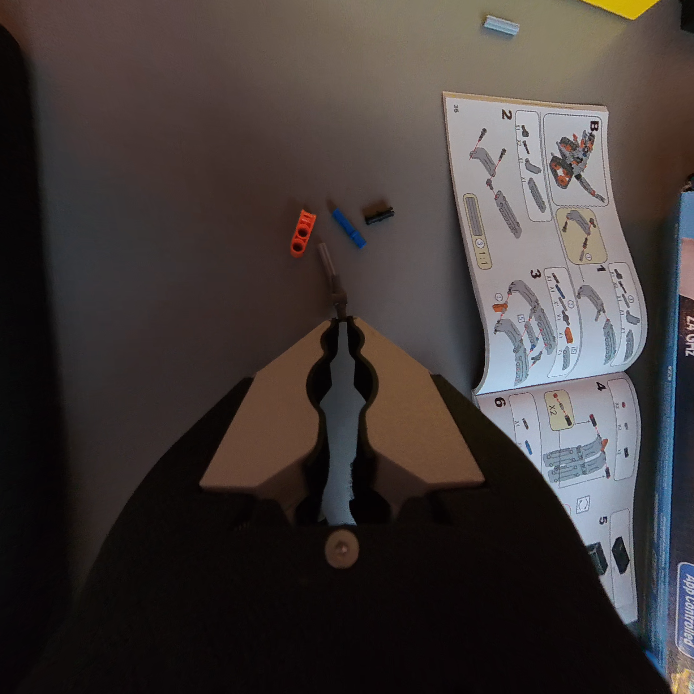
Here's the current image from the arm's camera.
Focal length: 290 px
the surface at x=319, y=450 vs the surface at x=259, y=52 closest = The surface at x=319, y=450
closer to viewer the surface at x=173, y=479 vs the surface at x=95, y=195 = The surface at x=173, y=479
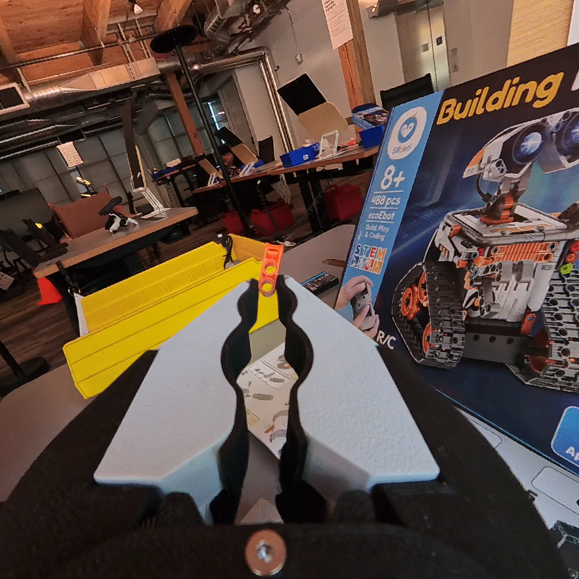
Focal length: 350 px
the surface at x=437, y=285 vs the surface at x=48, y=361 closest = The surface at x=437, y=285
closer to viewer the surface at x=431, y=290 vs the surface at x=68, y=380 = The surface at x=431, y=290
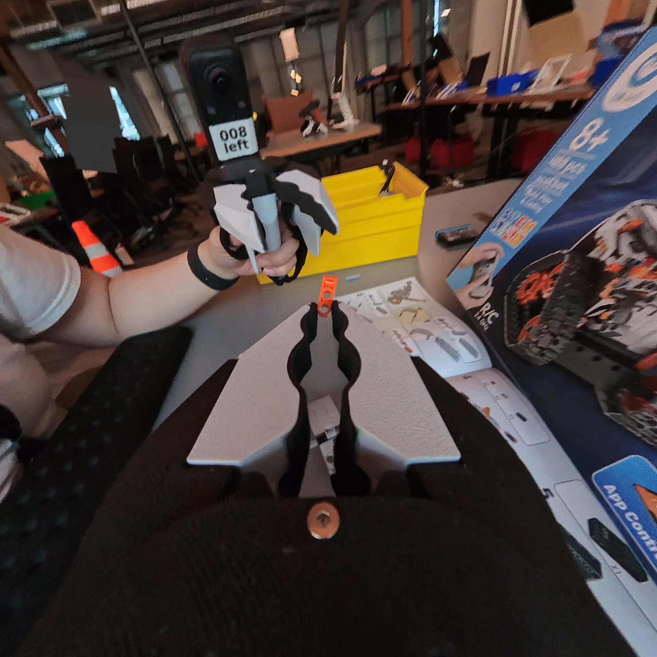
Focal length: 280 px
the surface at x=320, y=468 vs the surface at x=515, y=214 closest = The surface at x=320, y=468
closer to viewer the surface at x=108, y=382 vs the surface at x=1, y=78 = The surface at x=108, y=382
